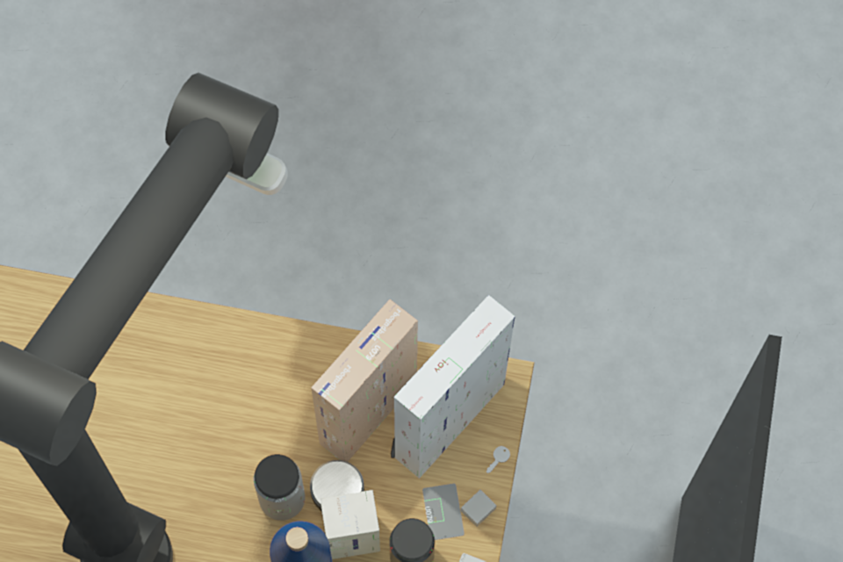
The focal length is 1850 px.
Quick one: point [426, 334] or the card at [443, 511], which is farther out from the camera?

Point [426, 334].

Tell me the distance between the camera and the block at [478, 507].

2.92m.

Tell me the distance between the camera and the box at [365, 381].

2.72m.

Which object, point [797, 22] or point [406, 484], has more distance to the camera?

Point [797, 22].

What's the depth of point [7, 213] in this frame?

3.84m.

camera to point [782, 290] distance pls

3.79m.

